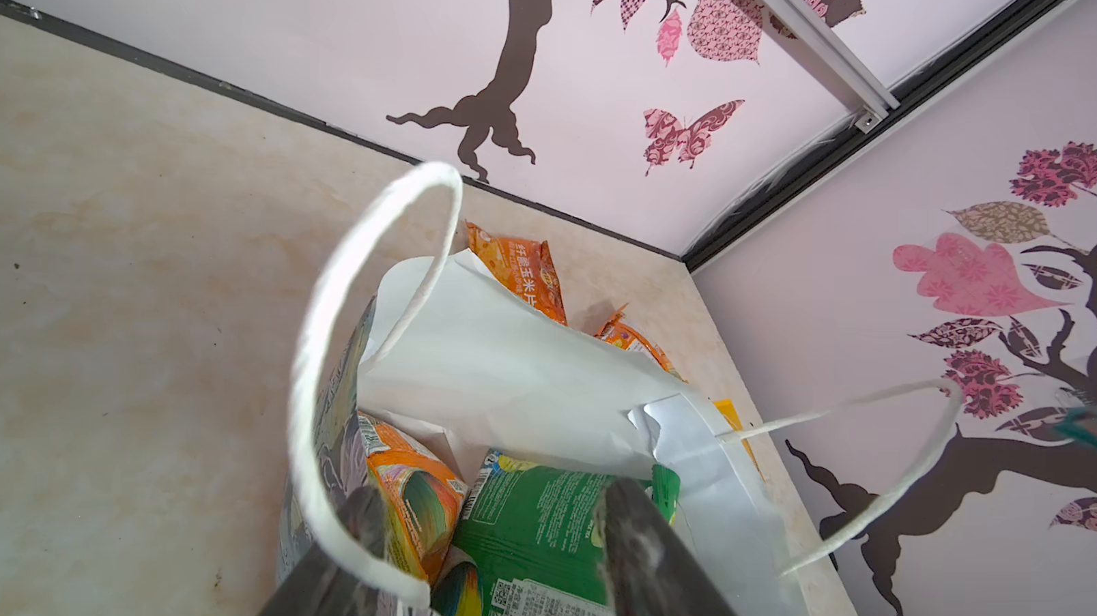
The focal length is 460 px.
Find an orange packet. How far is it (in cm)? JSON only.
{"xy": [518, 260], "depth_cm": 62.8}
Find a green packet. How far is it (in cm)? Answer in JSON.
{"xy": [518, 589], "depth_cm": 23.6}
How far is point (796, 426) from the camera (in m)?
0.814
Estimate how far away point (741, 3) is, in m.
0.625
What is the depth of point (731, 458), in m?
0.244
